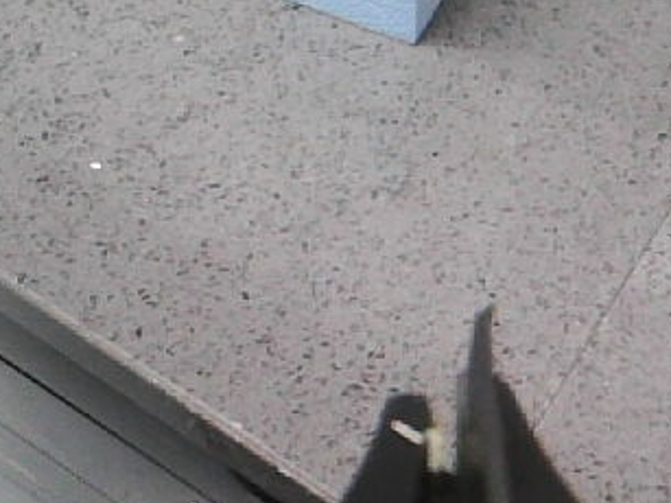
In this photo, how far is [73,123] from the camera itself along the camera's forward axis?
1.297 ft

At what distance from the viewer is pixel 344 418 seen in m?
0.336

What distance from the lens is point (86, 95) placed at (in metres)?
0.402

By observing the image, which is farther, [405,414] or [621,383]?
[621,383]

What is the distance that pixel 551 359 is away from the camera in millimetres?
342

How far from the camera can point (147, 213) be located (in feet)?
1.231

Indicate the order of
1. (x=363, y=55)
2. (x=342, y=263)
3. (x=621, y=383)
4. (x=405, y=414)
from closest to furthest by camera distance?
1. (x=405, y=414)
2. (x=621, y=383)
3. (x=342, y=263)
4. (x=363, y=55)

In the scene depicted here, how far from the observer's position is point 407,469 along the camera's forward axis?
0.095 m

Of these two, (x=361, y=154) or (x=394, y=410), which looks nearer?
(x=394, y=410)

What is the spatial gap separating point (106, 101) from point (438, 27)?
0.420 feet

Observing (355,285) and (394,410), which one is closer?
(394,410)

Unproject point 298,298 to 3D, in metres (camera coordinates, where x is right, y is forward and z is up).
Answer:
(-0.012, 0.357, -0.015)

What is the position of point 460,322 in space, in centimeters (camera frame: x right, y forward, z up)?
(4.1, 35.0, -2.3)

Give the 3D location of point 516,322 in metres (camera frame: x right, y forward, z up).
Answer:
(0.059, 0.349, -0.023)

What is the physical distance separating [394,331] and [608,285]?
73 mm

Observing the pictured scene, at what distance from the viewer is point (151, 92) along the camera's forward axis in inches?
15.79

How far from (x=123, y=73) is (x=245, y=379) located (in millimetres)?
133

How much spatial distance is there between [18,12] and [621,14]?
23.4cm

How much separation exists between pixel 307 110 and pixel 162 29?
0.068 metres

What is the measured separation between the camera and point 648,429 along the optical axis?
1.081 ft

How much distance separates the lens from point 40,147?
0.391 meters

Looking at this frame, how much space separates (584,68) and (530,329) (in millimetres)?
113

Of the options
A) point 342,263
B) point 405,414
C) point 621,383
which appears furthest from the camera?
point 342,263
